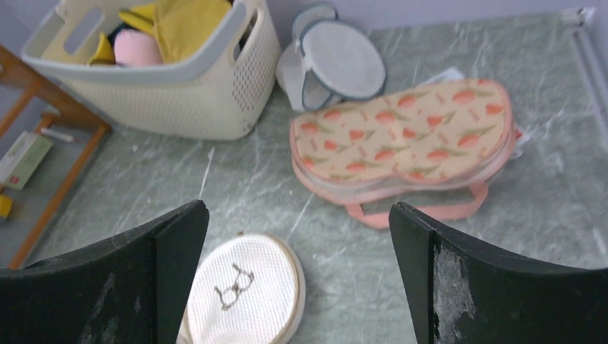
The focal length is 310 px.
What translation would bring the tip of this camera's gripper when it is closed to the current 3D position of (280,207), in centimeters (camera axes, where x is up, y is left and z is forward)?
(-3.9, 3.9, 33.6)

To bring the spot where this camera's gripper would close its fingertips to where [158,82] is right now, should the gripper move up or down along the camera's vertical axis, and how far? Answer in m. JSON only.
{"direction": "up", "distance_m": 0.137}

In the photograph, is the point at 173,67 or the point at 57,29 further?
the point at 57,29

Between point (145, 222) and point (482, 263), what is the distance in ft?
1.854

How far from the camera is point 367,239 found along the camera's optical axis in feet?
1.421

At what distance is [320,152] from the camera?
0.482 meters

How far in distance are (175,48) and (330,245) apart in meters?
0.402

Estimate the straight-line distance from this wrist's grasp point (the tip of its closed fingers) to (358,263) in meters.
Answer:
0.300

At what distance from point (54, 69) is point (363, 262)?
1.770ft

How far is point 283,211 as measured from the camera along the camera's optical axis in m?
0.482

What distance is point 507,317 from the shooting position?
61 millimetres

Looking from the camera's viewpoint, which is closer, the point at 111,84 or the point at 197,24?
the point at 111,84

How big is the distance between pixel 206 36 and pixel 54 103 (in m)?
0.328

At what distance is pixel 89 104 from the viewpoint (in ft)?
2.190

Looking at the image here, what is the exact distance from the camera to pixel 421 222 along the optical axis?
109 mm

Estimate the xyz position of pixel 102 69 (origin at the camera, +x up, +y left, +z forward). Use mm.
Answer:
(139, 287, 425)

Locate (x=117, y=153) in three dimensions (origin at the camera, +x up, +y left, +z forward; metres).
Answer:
(0.034, 0.388, 0.623)

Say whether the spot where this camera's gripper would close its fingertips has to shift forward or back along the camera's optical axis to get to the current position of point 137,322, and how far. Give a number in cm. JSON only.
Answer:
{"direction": "back", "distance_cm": 5.9}

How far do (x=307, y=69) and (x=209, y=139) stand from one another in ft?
0.755

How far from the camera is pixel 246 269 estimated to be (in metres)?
0.403

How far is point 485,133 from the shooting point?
42.4 centimetres

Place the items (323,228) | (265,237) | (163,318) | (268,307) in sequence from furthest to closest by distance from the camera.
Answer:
(323,228), (265,237), (268,307), (163,318)

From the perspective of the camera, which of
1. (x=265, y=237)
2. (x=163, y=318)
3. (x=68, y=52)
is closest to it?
(x=163, y=318)

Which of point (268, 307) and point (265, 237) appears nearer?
point (268, 307)

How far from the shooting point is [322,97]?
512mm

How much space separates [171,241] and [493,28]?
64.8 cm

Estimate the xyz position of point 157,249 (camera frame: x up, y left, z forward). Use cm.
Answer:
(-2.6, 5.0, 10.2)
